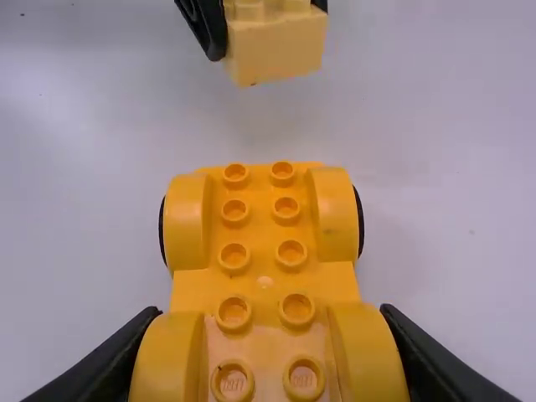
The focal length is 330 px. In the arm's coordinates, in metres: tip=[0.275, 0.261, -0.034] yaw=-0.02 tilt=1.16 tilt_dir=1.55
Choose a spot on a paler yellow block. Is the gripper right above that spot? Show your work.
Paler yellow block: pixel (276, 35)
Where the gripper would land: (271, 325)
Offset right in the picture ≈ 0.002 m
Offset up in the picture ≈ 0.075 m
Picture right, in the arm's axes = (cos(yaw), sin(yaw)) = (cos(-0.02), sin(-0.02)) = (1.000, -0.020)
Picture up, in the arm's axes = (-sin(yaw), cos(yaw)) = (0.020, 1.000)
Move = offset right · picture right + offset up · picture up = 0.002 · (1.000, -0.020) + 0.075 · (0.020, 1.000) = (0.004, 0.075) m
Target = tip + move = (0.275, 0.261) + (0.004, 0.075) = (0.279, 0.336) m
Distance to move = √(0.004² + 0.075²) = 0.075 m
Lined up (within 0.02 m)? 0.075 ≥ 0.02, so no
